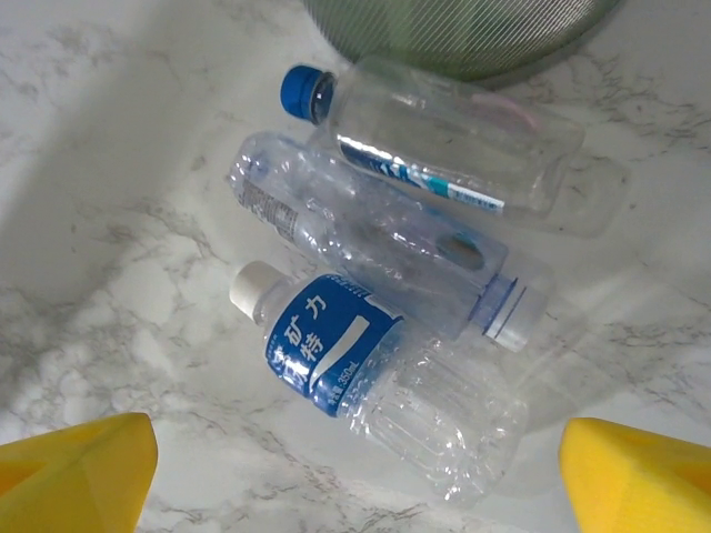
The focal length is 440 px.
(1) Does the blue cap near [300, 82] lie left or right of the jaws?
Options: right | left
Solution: left
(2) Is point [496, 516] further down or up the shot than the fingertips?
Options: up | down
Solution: down
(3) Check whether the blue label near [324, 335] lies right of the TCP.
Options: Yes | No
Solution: No
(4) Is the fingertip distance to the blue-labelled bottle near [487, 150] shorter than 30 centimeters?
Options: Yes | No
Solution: Yes
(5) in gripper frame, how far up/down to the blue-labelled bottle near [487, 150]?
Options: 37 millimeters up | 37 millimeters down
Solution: 37 millimeters up
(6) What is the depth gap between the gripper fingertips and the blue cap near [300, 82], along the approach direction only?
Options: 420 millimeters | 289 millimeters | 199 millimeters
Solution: 199 millimeters
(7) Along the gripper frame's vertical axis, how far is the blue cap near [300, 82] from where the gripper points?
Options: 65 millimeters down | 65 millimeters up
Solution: 65 millimeters up
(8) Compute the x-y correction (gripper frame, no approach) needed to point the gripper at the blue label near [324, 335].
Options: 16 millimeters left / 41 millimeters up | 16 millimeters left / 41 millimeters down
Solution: 16 millimeters left / 41 millimeters down
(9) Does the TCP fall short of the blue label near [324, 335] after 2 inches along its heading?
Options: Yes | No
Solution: Yes
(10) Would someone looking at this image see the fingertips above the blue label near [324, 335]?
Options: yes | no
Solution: no
